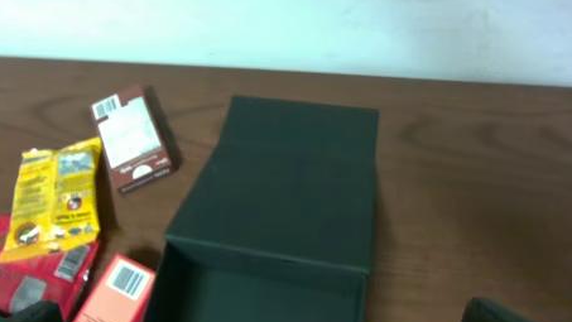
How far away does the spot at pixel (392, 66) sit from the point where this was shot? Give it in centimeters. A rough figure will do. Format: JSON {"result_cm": 57}
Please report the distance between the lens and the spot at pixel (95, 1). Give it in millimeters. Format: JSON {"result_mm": 564}
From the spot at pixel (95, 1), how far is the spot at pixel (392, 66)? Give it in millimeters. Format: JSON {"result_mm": 420}
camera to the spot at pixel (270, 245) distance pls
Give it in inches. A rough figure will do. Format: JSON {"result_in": 15}
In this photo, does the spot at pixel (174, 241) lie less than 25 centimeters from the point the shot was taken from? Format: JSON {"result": false}
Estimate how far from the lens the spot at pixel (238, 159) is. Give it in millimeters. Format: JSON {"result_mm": 506}
